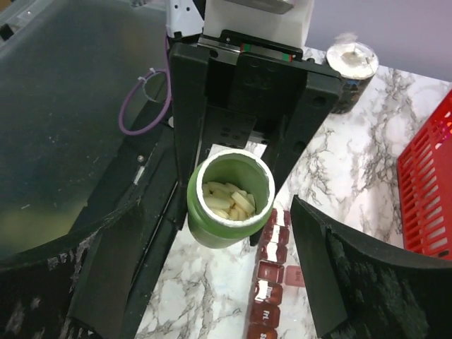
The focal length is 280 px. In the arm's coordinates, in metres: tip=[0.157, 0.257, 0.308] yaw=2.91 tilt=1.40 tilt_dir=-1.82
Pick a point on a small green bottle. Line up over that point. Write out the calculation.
Small green bottle: pixel (239, 167)
Spot straight below the gripper: (207, 286)
Gap right in the picture ≈ 0.012 m
Gap up in the picture ≈ 0.026 m
Picture right, in the arm's axes = (cos(yaw), sin(yaw)) = (cos(2.91), sin(2.91)) = (-0.973, 0.230)
Picture up, in the arm's axes = (-sin(yaw), cos(yaw)) = (-0.230, -0.973)
Move = gap right × picture right + gap up × picture up = 0.012 × (-0.973, 0.230) + 0.026 × (-0.230, -0.973) = (-0.018, -0.023) m
Goal = tip + move = (0.157, 0.257) + (-0.018, -0.023) = (0.139, 0.234) m
Length of the move = √((-0.018)² + (-0.023)²) = 0.029 m
Lined up before the move (within 0.02 m)? 0.029 ≥ 0.02, so no
